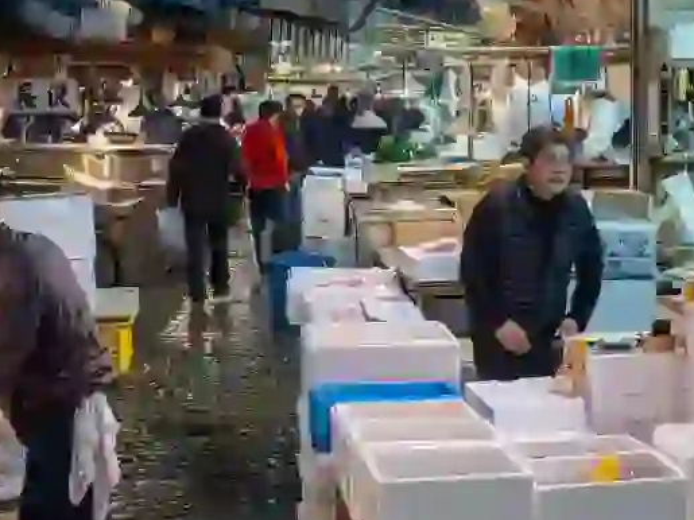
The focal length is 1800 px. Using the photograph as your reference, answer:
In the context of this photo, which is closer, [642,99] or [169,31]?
[642,99]

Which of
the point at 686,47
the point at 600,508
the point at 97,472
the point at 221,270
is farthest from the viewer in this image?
the point at 221,270

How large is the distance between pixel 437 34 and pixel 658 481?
1171 inches

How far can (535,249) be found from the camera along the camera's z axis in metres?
8.27

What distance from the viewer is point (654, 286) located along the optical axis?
1038cm

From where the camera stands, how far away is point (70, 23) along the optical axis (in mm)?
17043

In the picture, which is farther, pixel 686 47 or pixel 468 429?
pixel 686 47

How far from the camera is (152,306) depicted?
17518mm

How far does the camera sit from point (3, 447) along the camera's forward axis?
7.24 m

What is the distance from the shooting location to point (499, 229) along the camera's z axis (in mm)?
8303

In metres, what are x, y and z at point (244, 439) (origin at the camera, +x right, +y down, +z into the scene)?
(-0.62, 1.09, 10.94)

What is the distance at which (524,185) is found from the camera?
8284mm

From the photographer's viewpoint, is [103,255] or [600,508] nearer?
[600,508]

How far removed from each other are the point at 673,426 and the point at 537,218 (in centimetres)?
310

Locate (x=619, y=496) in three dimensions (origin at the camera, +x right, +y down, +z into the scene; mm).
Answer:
(675, 586, 4439)

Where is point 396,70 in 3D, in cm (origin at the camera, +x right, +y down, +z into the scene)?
(113, -428, 4052)

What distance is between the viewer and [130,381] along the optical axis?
1292 cm

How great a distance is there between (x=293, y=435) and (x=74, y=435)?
4652mm

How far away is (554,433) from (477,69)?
704 inches

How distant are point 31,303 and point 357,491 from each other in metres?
1.82

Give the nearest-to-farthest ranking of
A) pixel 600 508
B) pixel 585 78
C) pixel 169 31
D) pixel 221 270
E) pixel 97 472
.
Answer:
1. pixel 600 508
2. pixel 97 472
3. pixel 585 78
4. pixel 221 270
5. pixel 169 31

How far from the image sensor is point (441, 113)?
28.7 meters

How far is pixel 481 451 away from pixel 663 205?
6412 mm
